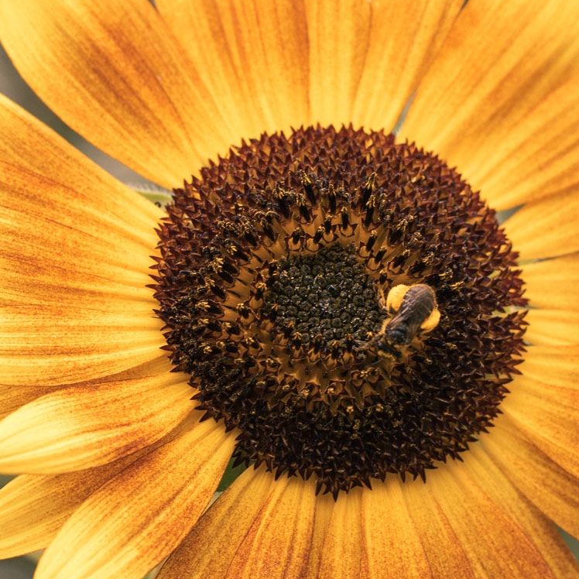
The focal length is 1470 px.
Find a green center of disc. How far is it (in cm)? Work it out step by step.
Location: (323, 296)
Edges: (267, 289), (383, 305)
Apparent span = sqrt((383 - 267)^2 + (305 - 289)^2) = 117 px
True span ≈ 2.3 cm
Depth = focal length * true span / apparent span = 1470 * 2.3 / 117 = 28.9 cm
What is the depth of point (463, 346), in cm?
27.5
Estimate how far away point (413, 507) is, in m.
0.27
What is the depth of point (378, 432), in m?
0.27
